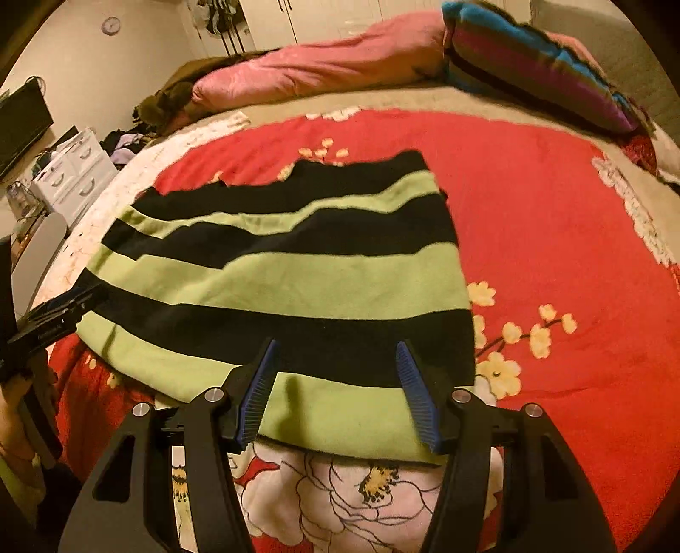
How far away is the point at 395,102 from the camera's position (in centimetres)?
46.0

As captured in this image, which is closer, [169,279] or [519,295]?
[519,295]

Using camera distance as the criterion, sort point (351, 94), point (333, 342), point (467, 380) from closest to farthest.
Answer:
point (467, 380), point (333, 342), point (351, 94)

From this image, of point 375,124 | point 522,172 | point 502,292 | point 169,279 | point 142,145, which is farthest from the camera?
point 142,145

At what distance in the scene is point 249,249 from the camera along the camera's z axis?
0.195 metres

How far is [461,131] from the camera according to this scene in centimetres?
30.6

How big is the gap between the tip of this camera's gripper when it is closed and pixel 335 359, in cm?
1.3

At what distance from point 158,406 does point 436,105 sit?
0.646 m

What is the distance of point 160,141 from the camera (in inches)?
31.71

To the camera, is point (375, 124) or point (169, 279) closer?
point (169, 279)

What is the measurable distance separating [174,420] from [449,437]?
8.7 cm

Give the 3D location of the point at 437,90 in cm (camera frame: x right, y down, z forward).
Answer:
(25.4, -48.2, 50.1)

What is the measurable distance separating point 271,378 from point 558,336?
0.613 feet

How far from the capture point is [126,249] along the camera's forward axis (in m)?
0.243

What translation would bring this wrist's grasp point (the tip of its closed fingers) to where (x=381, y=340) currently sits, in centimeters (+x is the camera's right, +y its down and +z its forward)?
(2.3, -0.4, 0.9)

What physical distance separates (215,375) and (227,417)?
92mm

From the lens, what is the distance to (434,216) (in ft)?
0.522

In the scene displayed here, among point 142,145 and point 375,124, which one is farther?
point 142,145

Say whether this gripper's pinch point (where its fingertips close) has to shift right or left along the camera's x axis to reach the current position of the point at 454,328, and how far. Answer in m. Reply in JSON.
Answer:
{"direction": "right", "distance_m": 0.061}

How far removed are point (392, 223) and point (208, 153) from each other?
423 millimetres

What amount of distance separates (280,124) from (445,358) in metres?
0.474

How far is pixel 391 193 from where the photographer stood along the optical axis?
0.183 m

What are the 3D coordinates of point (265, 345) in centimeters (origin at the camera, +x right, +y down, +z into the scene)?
(-3.2, 2.9, 10.9)

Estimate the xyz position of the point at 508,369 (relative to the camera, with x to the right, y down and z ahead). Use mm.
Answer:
(108, 57, 132)

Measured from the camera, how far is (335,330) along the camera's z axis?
5.81 inches

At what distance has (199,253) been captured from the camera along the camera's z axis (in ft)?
0.666

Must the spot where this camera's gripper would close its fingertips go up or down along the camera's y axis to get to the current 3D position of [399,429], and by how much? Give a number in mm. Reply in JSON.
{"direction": "down", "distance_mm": 34}
